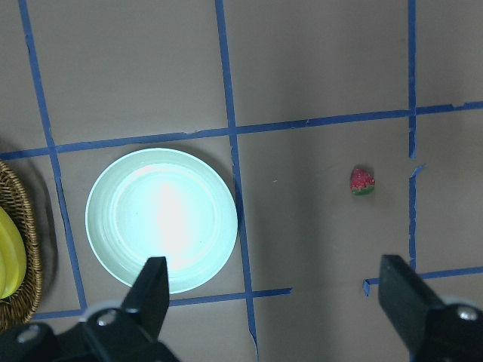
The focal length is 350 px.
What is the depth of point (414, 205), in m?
0.488
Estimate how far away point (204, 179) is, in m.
0.459
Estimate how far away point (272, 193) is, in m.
0.479
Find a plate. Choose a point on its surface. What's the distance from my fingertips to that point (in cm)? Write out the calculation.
Where the fingertips would meet: at (272, 265), depth ≈ 15.9 cm
Plate: at (158, 203), depth ≈ 47.1 cm
Ahead = object depth − fingertip depth = 47.1 − 15.9 = 31.2 cm
Right of the fingertips ≈ -13.0 cm
Down from the fingertips ≈ -0.7 cm
Distance = √(ahead² + right² + down²) = √(31.2² + (-13.0)² + (-0.7)²) = 33.8 cm
